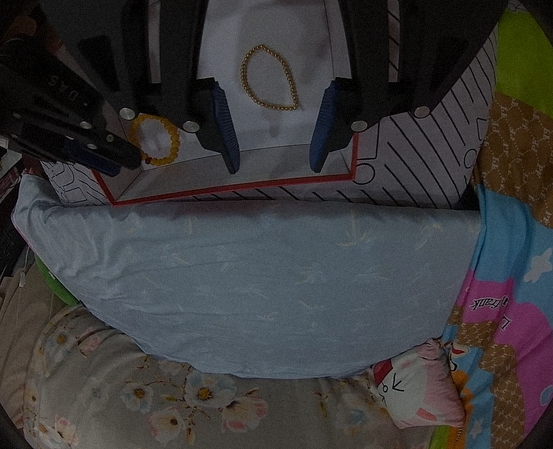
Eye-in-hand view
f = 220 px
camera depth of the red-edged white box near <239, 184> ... 16.0 cm.
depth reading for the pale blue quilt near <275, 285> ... 29.3 cm.
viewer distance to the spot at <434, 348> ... 44.5 cm.
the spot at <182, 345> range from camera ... 61.8 cm.
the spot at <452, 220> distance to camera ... 19.6 cm.
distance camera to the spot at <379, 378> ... 60.5 cm.
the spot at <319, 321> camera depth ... 36.8 cm.
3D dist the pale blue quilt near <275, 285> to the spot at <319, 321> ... 14.6 cm.
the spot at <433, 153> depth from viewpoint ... 17.8 cm.
